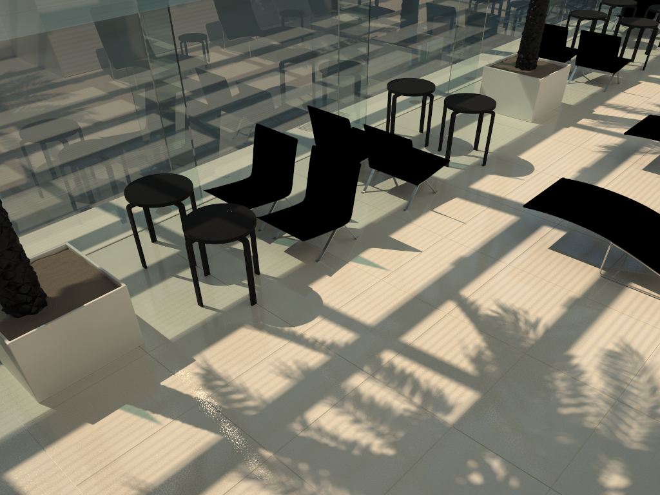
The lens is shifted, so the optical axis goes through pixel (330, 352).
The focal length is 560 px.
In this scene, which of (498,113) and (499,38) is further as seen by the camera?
(499,38)

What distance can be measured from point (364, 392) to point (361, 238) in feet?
7.85

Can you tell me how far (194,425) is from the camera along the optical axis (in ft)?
14.4

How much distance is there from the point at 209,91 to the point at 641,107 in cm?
730

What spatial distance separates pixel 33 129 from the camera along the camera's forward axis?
518 cm

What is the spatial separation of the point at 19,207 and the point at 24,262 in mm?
1537

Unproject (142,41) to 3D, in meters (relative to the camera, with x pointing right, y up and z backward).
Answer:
(-1.85, 3.06, -5.54)

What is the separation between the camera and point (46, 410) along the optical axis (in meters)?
4.51

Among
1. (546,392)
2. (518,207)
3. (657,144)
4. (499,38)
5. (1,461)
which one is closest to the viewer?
(1,461)

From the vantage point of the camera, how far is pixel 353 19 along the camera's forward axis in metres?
7.10

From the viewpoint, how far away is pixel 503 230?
6494mm

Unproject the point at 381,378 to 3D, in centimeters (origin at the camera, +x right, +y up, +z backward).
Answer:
(44, -22, -474)

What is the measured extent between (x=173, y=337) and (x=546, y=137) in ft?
21.4

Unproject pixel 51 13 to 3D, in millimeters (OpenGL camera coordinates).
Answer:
(-2409, 2928, -4855)

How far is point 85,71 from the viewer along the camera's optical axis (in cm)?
528

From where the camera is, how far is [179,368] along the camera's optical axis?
4847 millimetres

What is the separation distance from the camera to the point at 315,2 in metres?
6.86

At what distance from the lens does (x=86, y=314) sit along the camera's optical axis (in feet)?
14.8

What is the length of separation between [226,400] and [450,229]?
347cm

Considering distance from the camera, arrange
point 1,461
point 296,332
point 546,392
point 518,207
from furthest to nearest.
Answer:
point 518,207 → point 296,332 → point 546,392 → point 1,461

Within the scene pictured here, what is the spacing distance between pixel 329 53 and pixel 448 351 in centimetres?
473

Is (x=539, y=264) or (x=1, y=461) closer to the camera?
(x=1, y=461)
